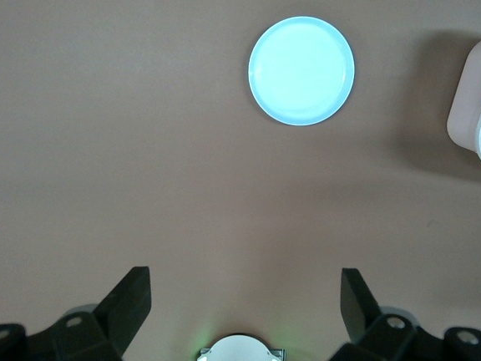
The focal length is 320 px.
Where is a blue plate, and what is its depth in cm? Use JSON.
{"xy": [301, 66], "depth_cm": 57.9}
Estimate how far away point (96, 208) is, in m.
0.646
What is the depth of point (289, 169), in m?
0.625
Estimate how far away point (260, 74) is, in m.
0.582
